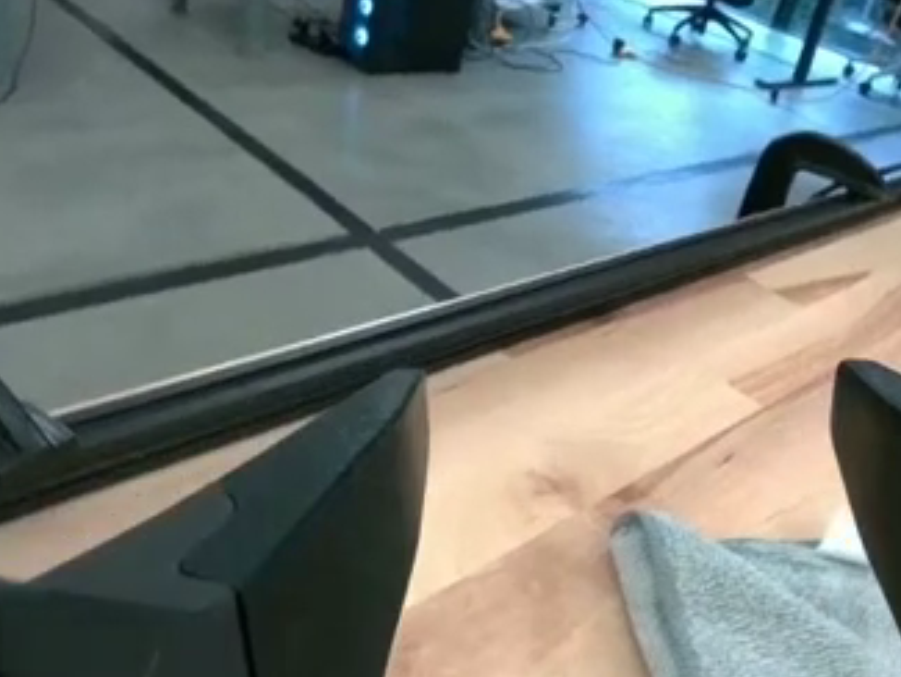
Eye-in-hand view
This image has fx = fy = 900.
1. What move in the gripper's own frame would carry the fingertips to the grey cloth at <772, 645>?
right 5.8 centimeters / down 14.9 centimeters / forward 11.6 centimeters
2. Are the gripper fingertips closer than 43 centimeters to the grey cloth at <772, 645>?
yep
